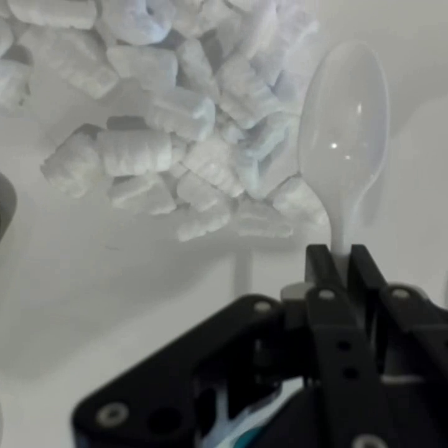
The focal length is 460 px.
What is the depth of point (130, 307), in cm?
26.3
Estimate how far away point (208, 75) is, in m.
0.192
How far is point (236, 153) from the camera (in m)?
0.216
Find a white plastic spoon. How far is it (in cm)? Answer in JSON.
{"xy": [345, 117], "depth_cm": 16.8}
